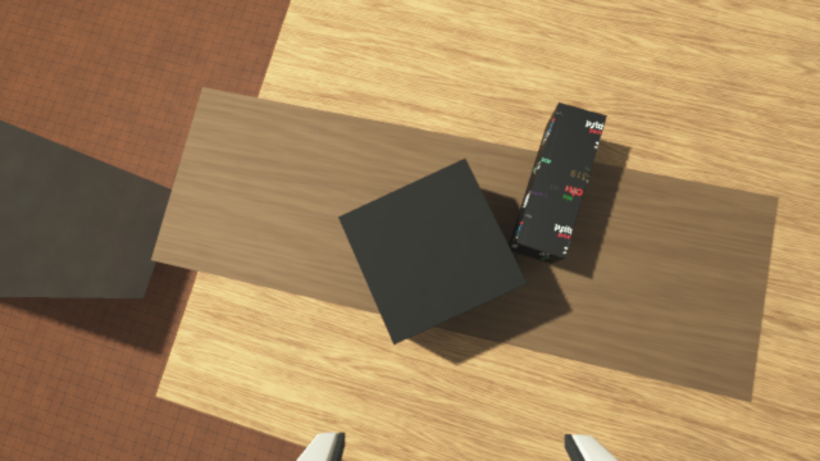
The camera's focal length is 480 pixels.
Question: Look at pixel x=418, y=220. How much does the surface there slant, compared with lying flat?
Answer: ~0 degrees

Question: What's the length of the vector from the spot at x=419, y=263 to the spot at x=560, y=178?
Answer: ~16.6 cm

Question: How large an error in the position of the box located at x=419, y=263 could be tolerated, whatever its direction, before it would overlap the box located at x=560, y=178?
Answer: ~1.1 cm

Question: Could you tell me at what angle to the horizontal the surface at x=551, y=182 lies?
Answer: ~0 degrees

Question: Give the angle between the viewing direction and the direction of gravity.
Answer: ~10 degrees

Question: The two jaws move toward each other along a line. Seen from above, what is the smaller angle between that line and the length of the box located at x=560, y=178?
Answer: ~72 degrees

